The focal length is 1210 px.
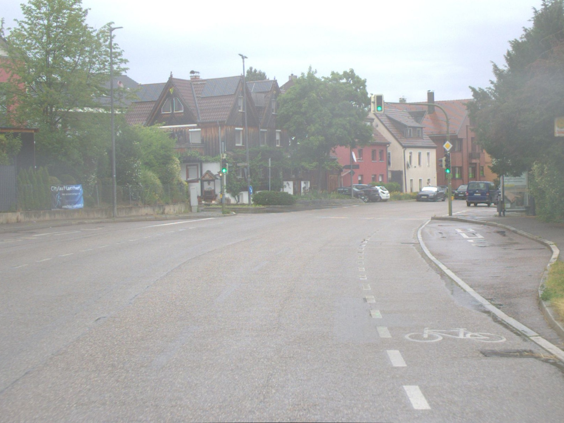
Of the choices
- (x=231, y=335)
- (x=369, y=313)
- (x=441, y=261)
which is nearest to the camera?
(x=231, y=335)

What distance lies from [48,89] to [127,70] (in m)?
4.35

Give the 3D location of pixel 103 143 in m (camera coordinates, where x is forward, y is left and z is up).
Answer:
(51.76, 7.66, 2.88)

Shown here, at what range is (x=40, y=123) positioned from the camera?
166 feet

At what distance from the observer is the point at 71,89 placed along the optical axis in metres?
52.3

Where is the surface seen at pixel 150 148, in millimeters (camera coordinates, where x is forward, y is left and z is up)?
(58474, 6368, 3041)

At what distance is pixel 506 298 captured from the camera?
1713 cm

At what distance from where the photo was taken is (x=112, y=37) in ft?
177

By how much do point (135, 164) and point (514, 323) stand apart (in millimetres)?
45393

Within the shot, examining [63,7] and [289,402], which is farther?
[63,7]

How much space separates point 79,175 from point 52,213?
5.11m

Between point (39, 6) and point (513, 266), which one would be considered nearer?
point (513, 266)

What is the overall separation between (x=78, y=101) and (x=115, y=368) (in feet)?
141

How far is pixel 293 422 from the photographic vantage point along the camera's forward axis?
8.02m

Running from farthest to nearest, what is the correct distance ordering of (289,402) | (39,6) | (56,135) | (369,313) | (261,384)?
(39,6)
(56,135)
(369,313)
(261,384)
(289,402)

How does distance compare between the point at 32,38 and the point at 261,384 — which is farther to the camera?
the point at 32,38

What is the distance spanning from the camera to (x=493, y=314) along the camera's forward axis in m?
15.4

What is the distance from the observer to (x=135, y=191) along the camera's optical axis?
5838 cm

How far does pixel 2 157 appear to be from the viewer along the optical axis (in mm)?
41982

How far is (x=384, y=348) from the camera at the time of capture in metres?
11.9

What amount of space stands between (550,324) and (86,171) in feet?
131

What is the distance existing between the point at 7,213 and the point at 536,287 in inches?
1072

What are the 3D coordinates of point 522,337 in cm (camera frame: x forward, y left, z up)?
(1297, -258, -134)
